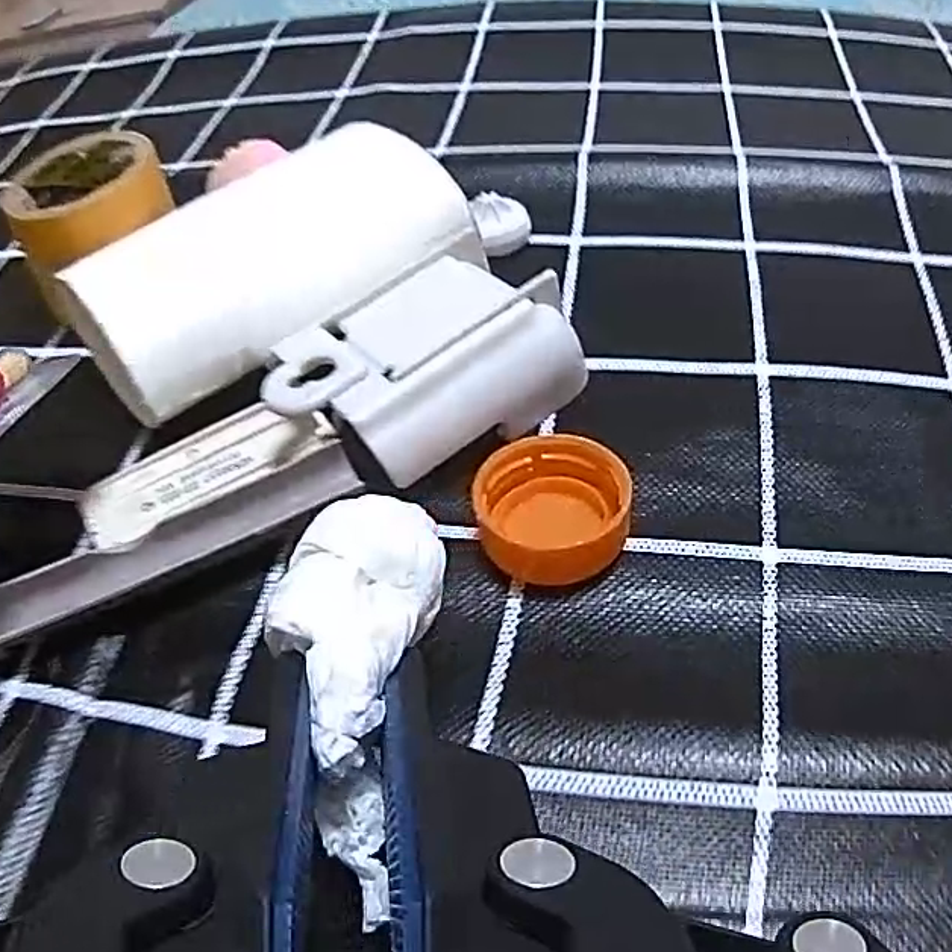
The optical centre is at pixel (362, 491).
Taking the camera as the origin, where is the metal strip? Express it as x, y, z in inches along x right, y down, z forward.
(-1.6, 0.7, 7.2)

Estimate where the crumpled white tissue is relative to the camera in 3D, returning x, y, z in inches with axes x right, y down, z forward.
(0.0, 0.8, 5.1)

